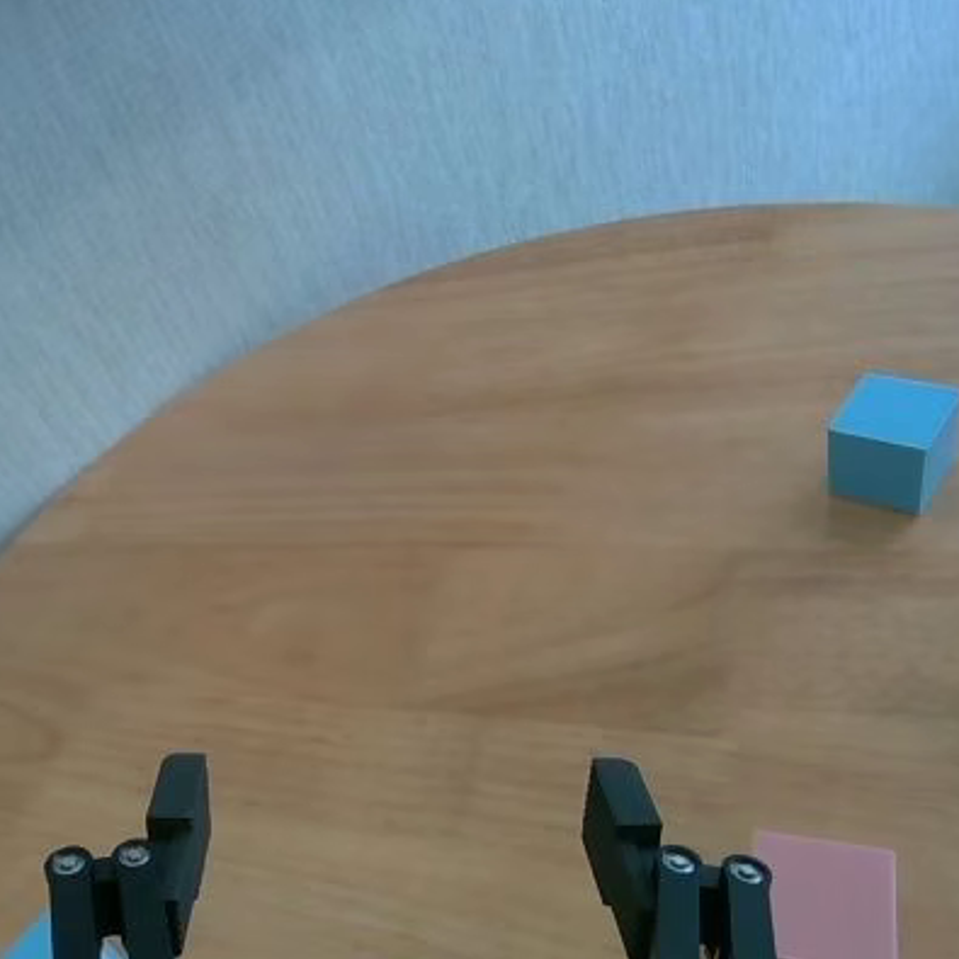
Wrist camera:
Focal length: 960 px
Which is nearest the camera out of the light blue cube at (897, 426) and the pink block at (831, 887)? The pink block
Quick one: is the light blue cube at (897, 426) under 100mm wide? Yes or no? Yes
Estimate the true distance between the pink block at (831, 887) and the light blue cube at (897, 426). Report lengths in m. 0.157m
